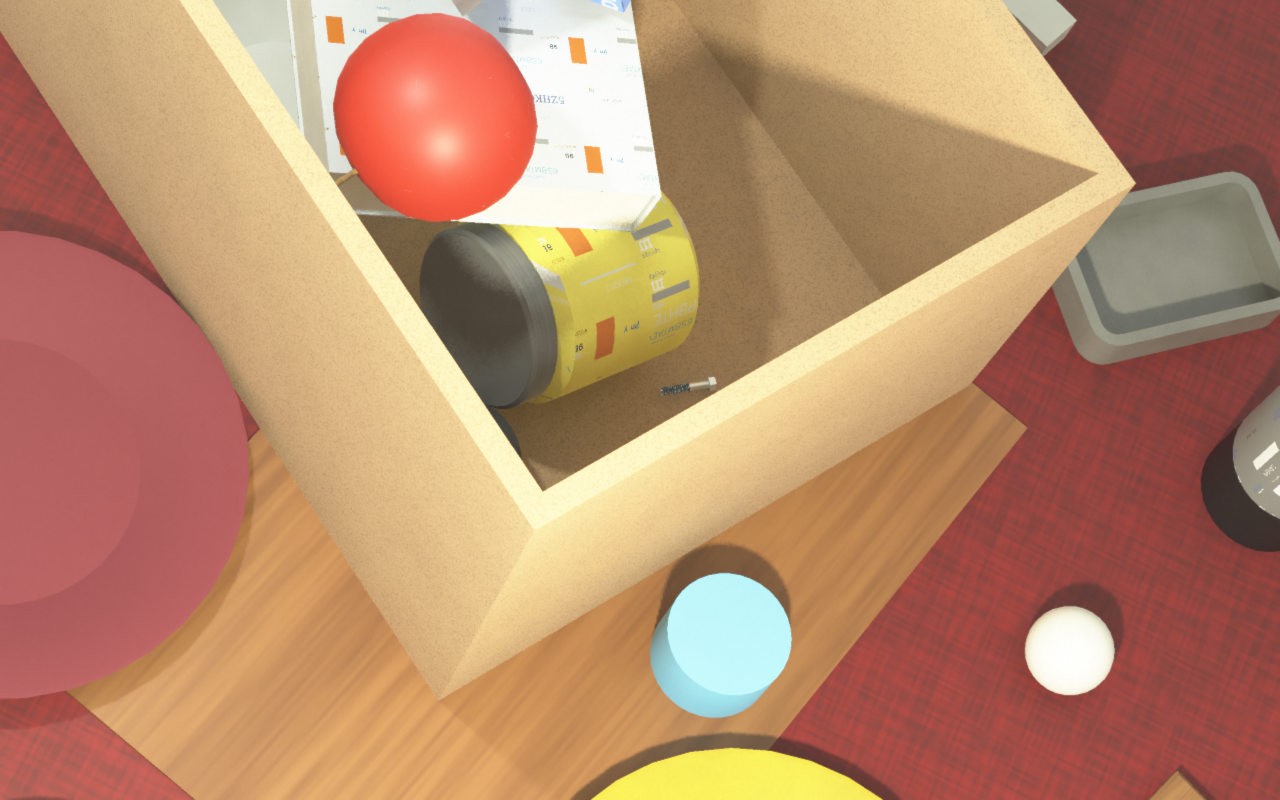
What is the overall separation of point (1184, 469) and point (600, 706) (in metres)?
0.312

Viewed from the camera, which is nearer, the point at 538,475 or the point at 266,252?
the point at 266,252

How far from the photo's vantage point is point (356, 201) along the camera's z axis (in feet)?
4.473

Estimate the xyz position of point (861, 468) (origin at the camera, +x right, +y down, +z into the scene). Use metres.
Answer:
(0.102, 0.031, 1.505)

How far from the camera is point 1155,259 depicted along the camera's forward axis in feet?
5.182

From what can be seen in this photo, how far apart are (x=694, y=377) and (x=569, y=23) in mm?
184

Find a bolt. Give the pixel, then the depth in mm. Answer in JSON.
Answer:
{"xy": [691, 386], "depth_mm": 1492}

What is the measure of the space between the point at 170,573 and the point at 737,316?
0.295m

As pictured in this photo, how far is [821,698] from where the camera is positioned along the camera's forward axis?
1460 millimetres

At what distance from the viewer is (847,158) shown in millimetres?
1503

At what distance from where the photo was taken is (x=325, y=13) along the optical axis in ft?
4.493

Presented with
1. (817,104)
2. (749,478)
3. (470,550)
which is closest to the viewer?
(470,550)

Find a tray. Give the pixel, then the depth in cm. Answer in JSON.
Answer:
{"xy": [1173, 270], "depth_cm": 157.9}

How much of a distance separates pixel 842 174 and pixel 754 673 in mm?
246

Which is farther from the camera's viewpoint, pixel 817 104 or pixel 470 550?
pixel 817 104

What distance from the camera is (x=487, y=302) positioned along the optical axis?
140.3 centimetres

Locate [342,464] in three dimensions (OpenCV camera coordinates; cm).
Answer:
(-12.5, 2.7, 137.4)

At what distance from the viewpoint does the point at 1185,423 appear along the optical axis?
1.553 metres

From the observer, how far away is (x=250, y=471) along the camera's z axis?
143.9 centimetres
